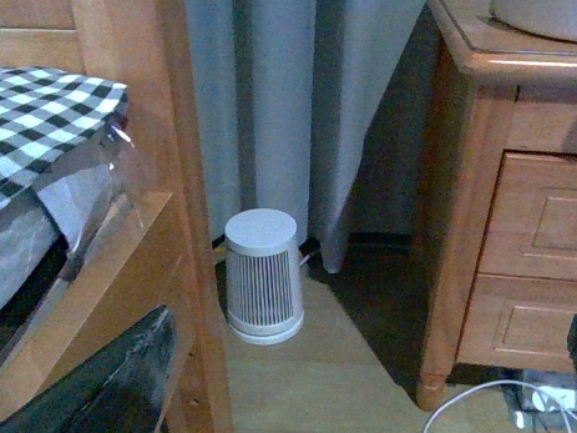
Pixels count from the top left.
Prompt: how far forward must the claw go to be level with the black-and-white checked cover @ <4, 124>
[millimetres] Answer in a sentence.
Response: The fingertips would draw level with the black-and-white checked cover @ <4, 124> after a forward move of 174 mm.

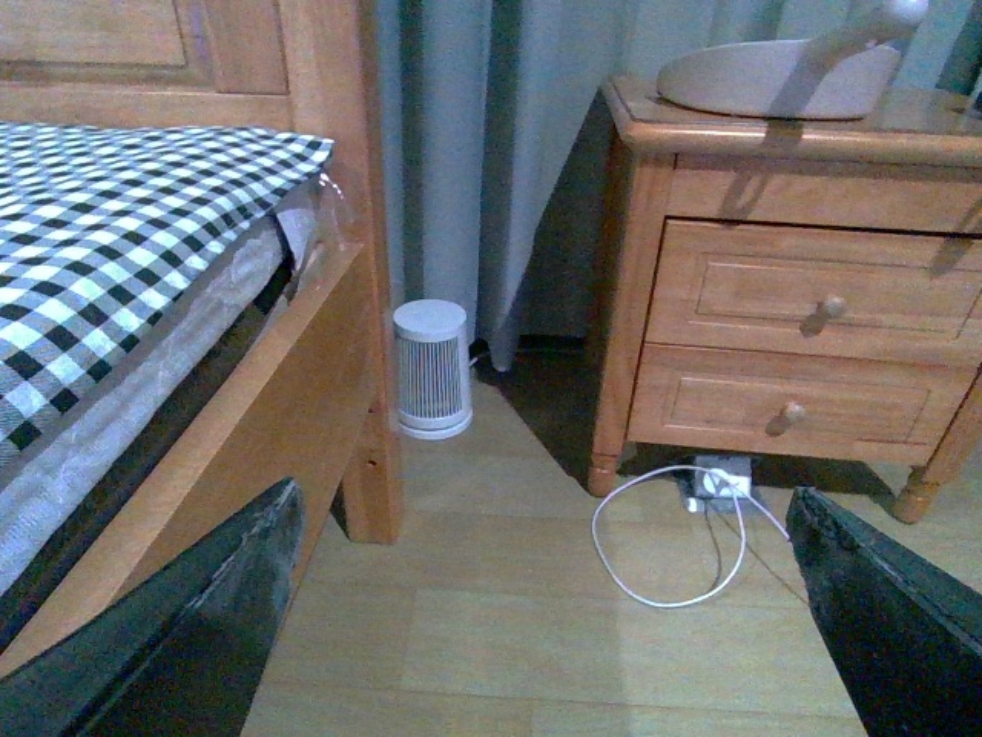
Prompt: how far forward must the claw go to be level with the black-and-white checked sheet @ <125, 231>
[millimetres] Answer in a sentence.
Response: The fingertips would draw level with the black-and-white checked sheet @ <125, 231> after a forward move of 197 mm.

